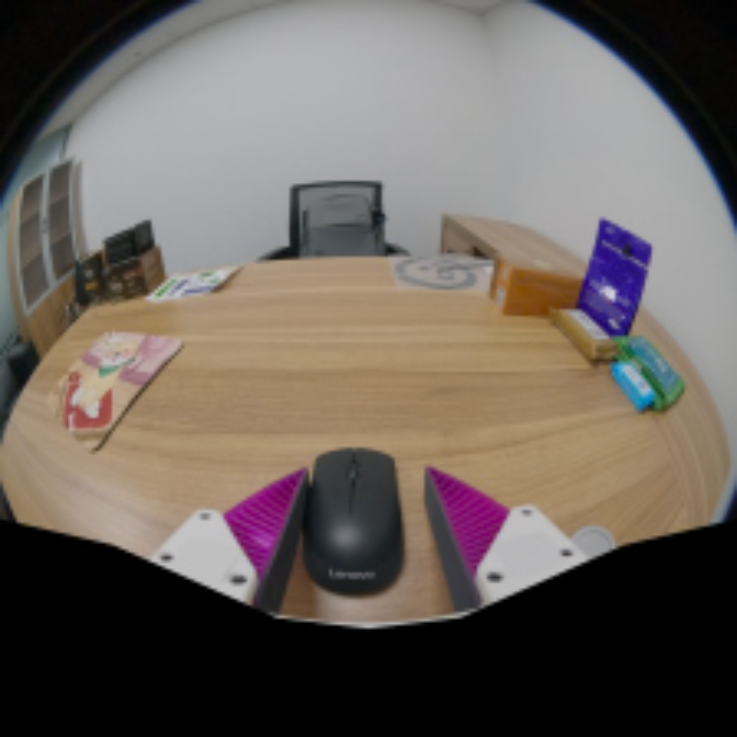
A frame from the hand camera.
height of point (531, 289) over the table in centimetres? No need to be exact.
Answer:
5
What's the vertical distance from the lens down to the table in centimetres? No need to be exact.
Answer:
19
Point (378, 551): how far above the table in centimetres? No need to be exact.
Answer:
4
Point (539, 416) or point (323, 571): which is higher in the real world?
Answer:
point (323, 571)
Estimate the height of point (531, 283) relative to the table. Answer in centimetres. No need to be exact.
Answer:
5
